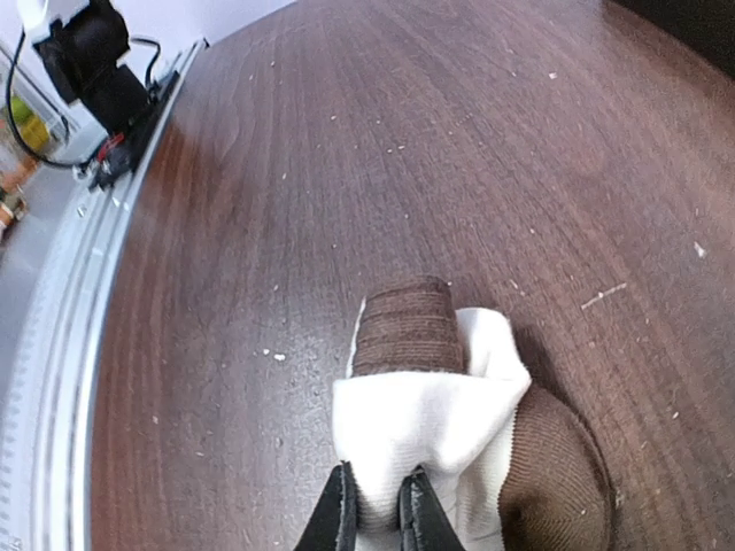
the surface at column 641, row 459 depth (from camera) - 8 cm
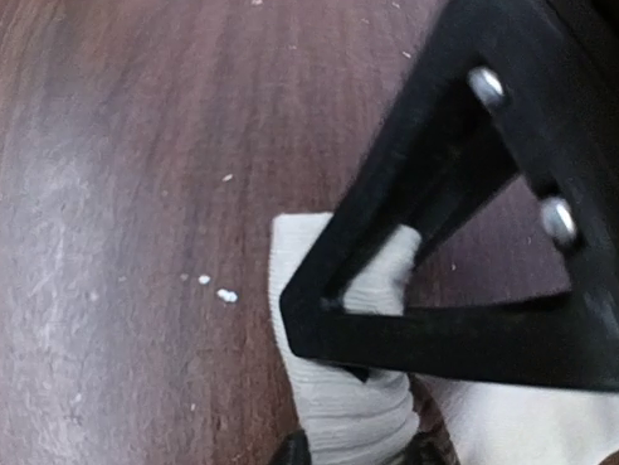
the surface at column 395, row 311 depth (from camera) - 9 cm
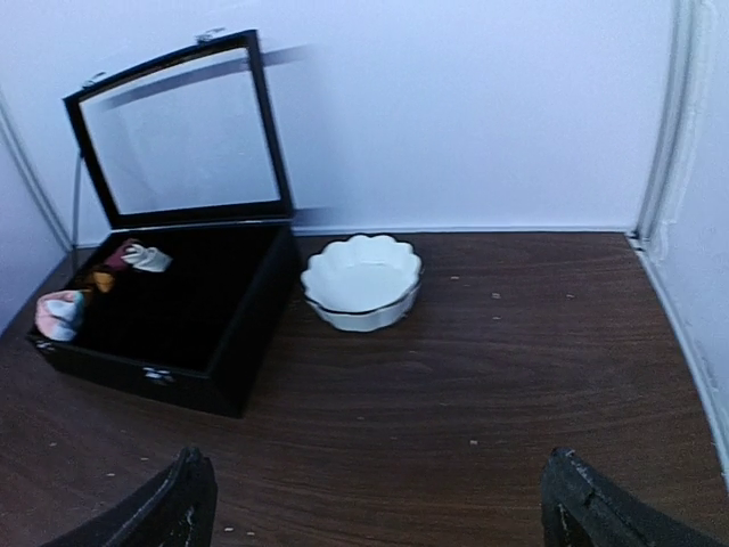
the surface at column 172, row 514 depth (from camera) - 7 cm
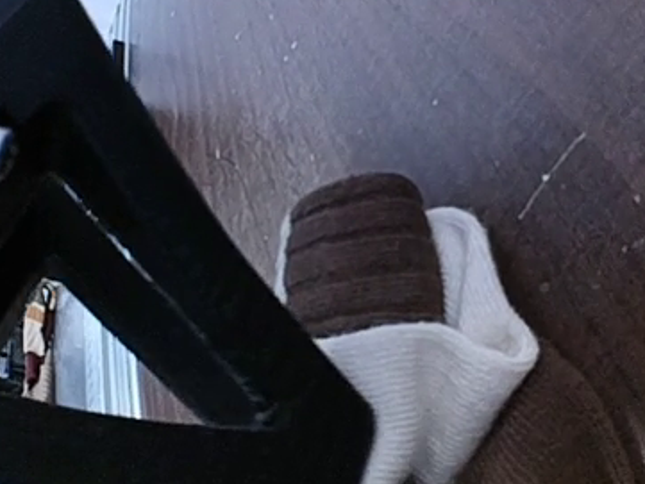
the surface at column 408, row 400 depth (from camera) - 9 cm
